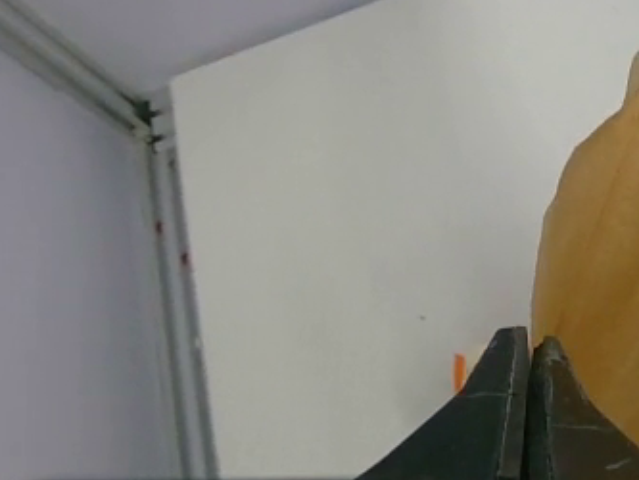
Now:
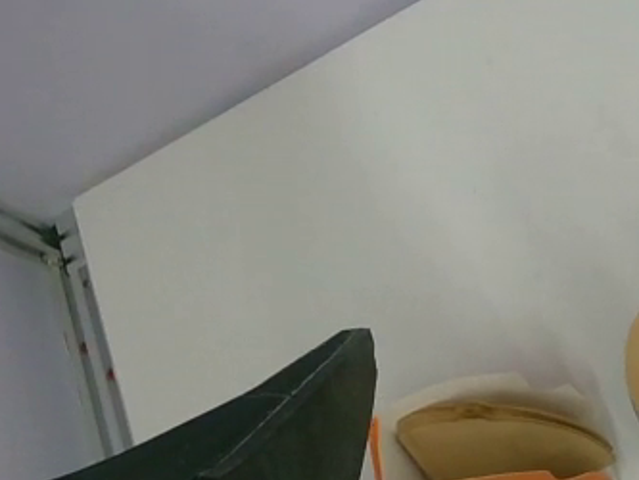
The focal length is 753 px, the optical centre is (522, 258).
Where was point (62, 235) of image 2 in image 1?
[154, 111]
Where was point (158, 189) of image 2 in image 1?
[257, 83]
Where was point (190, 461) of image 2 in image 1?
on the gripper
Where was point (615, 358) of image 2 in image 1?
out of view
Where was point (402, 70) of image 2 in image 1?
[523, 5]
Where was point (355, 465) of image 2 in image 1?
on the gripper
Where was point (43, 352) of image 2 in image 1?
[122, 225]
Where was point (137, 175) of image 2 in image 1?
[238, 65]
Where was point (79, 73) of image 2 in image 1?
out of view
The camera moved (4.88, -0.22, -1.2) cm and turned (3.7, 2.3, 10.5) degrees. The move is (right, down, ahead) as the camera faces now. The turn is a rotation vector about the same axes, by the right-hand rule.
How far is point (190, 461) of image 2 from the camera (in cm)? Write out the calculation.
Same point in image 1: it moves with the camera, so can't triangulate
Estimated depth ≈ 8.4 cm
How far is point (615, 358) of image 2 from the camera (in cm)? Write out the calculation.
Same point in image 1: out of view, so can't triangulate
Estimated depth ≈ 56.7 cm
